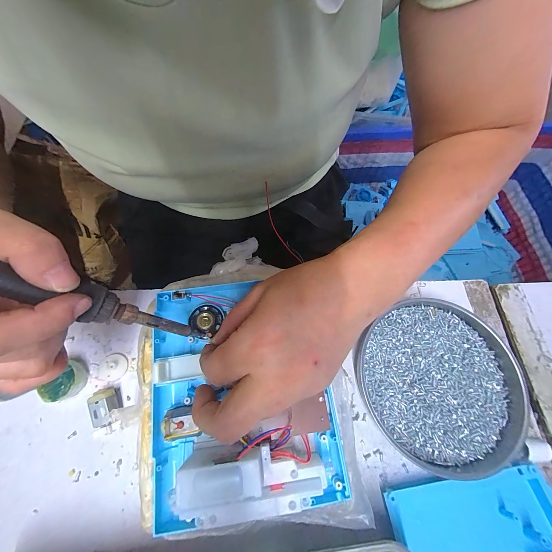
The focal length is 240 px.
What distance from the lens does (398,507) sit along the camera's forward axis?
193 mm

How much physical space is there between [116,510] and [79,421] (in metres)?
0.076

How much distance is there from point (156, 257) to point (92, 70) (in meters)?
0.253

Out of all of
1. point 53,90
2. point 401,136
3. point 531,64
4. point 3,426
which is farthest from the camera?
point 401,136

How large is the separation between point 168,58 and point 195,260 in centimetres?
25.7

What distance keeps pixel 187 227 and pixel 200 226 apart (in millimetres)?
18

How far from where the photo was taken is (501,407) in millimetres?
211

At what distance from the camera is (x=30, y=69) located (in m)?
0.135

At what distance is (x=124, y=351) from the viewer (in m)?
0.234

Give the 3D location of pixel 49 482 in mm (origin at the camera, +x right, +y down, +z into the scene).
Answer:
(-182, 166, 196)

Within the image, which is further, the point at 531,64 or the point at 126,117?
the point at 531,64

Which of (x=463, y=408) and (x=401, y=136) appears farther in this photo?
(x=401, y=136)

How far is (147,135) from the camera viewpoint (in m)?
0.166

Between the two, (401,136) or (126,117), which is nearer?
(126,117)

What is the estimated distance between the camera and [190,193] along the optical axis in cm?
23.4

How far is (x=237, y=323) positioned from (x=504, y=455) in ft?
0.779

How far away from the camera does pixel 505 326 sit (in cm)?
24.6

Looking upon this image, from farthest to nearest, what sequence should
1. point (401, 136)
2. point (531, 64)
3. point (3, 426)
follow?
point (401, 136), point (3, 426), point (531, 64)

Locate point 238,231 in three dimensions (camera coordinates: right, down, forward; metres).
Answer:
(-0.057, -0.067, 0.373)

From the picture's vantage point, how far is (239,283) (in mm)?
221

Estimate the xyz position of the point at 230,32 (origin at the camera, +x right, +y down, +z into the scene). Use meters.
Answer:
(-0.025, -0.137, 0.137)

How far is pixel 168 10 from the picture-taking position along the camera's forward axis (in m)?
0.127

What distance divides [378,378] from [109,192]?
0.602m
